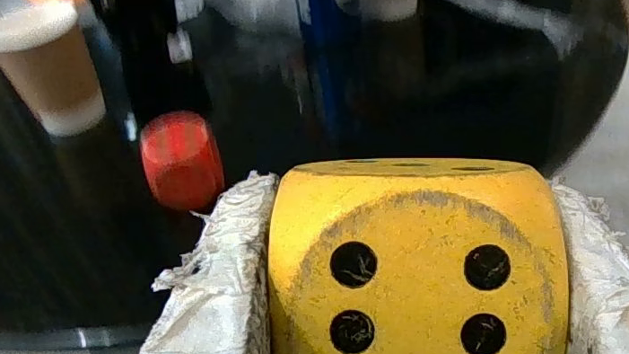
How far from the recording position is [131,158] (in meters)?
0.519

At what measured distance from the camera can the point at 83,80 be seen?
21.40 inches

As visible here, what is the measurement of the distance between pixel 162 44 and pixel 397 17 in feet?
0.832

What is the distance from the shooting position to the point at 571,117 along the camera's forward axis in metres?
0.482

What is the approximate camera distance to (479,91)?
528mm

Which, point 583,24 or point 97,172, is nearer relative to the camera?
point 97,172

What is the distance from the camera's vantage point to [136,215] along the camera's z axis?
0.461 m

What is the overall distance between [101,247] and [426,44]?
0.369 meters

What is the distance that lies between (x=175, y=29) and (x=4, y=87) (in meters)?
0.193

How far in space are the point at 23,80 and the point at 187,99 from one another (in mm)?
139

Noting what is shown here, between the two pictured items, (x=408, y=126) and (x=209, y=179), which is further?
(x=408, y=126)

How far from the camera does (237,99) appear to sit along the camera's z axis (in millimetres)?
570

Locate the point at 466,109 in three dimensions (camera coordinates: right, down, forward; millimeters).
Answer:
(134, -59, 510)

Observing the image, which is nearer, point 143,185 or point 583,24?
point 143,185

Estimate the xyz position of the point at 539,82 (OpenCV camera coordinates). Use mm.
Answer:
(207, -87, 525)

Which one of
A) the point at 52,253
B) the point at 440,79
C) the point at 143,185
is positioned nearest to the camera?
the point at 52,253

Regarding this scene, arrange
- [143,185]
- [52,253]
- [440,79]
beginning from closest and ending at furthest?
[52,253] < [143,185] < [440,79]

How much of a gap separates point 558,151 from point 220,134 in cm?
29.0

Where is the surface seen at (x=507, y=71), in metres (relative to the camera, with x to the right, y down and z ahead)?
(0.182, -0.099, 0.545)

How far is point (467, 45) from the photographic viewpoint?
589 millimetres

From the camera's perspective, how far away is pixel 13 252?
44.7 centimetres

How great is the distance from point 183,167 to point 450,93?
25.1 cm

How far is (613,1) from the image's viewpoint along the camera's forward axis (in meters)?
0.612
